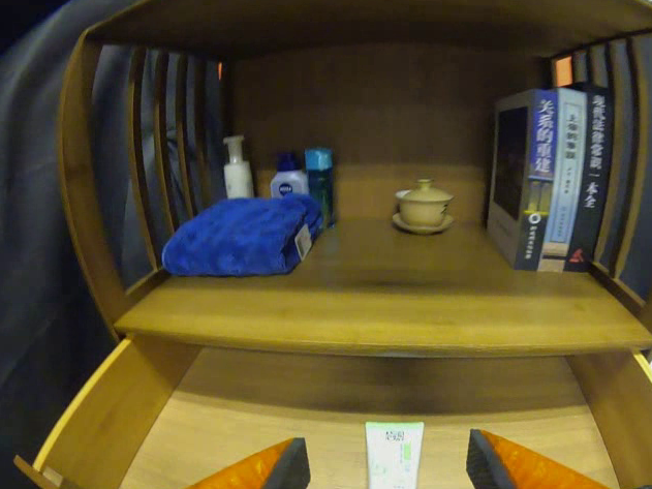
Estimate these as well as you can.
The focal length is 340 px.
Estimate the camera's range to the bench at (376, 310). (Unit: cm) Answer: About 29.4 cm.
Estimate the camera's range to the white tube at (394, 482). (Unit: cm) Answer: About 20.8 cm.
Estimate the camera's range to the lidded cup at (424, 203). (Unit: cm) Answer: About 46.5 cm.
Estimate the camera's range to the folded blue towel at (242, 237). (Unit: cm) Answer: About 37.8 cm.
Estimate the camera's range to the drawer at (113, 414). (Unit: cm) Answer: About 25.5 cm.
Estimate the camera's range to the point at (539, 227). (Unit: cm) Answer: About 32.8 cm.
